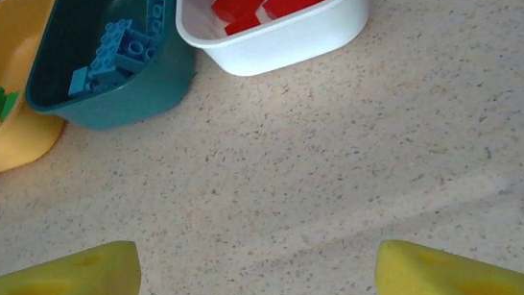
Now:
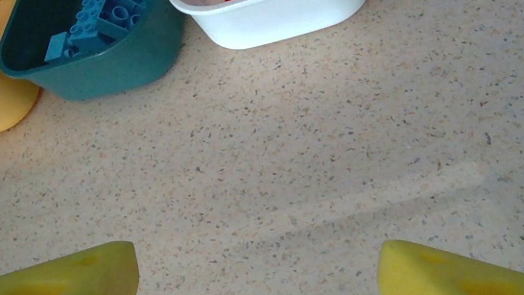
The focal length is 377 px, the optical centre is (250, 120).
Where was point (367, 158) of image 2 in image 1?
[372, 176]
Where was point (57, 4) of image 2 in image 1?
[77, 40]
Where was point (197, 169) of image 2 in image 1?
[213, 192]
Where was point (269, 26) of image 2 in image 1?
[274, 54]
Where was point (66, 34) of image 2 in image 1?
[87, 68]
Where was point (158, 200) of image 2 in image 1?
[178, 223]
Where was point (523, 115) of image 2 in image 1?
[521, 129]
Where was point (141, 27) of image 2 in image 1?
[156, 60]
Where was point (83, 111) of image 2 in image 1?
[105, 140]
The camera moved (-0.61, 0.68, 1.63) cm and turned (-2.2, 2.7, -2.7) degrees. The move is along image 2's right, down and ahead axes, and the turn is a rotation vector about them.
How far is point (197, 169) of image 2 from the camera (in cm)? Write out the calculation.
Match in image 1: (213, 192)
Lens distortion: small
With the camera's turn undone = (213, 192) rotated by (2.2, -2.7, 2.7) degrees = (192, 175)
Parallax in y = 175 - 169 = 6 px, too small to triangulate
Estimated depth ≈ 28.2 cm
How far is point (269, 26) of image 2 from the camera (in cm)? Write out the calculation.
Match in image 1: (274, 54)
Lens distortion: small
With the camera's turn undone = (274, 54) rotated by (2.2, -2.7, 2.7) degrees = (260, 40)
Parallax in y = 40 - 26 = 14 px
Pixels from centre = 40 - 120 = -80 px
Depth = (focal length * move down - pixels from centre * move ahead) / parallax = (377 * 0.68 - (-80) * 1.63) / 14 = (256.36 - (-130.4)) / 14 = 386.76 / 14 = 27.6 cm
